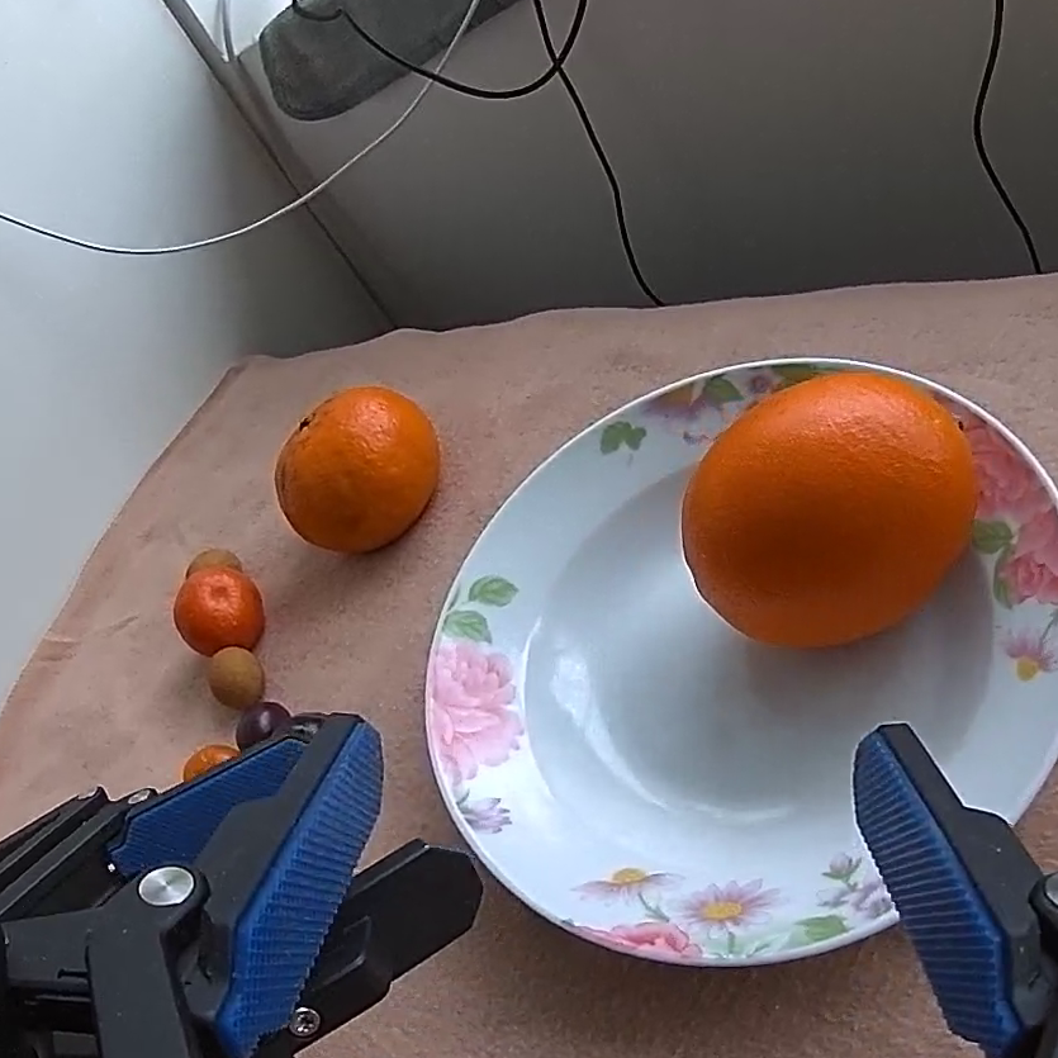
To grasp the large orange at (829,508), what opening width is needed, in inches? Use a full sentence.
The real-world width of the large orange at (829,508) is close to 2.9 inches.
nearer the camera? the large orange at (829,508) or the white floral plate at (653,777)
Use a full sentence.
Checking the large orange at (829,508) against the white floral plate at (653,777), the one with less depth is the large orange.
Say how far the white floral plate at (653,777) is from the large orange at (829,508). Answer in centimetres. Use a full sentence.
The segment joining the white floral plate at (653,777) and the large orange at (829,508) has a length of 8.6 centimetres.
